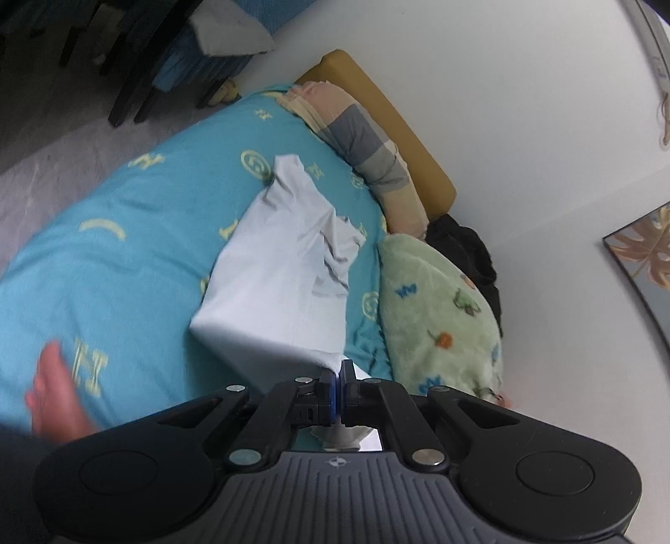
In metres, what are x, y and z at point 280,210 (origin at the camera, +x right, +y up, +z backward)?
(-0.101, 0.135, -0.511)

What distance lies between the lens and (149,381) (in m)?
0.275

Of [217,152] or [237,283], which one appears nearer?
[237,283]

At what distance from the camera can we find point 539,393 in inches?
33.11

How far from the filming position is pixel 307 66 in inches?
42.06

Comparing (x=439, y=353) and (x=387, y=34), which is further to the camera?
(x=387, y=34)

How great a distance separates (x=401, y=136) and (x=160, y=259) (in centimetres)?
108.4

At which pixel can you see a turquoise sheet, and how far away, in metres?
[126, 268], 0.296 metres

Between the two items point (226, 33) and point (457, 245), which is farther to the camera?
point (457, 245)

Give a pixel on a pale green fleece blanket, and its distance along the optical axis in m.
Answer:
(444, 310), 0.706 m

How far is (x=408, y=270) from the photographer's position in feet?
2.467

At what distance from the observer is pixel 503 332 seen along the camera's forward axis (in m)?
1.119

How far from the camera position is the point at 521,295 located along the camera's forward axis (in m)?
1.170

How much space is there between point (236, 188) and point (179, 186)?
114 mm

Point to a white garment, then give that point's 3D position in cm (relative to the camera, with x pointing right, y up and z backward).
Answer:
(285, 268), at (-8.5, 3.4, -47.8)

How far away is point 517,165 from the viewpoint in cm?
118.0

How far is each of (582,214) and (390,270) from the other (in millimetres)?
1182

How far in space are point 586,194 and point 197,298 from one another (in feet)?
5.533

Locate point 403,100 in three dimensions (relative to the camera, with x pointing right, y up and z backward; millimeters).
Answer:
(265, 791, -1112)

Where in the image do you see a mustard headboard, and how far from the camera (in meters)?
(398,126), 1.113 meters

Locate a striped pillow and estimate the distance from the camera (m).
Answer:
(364,138), 0.880 m

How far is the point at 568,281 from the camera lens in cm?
103.0
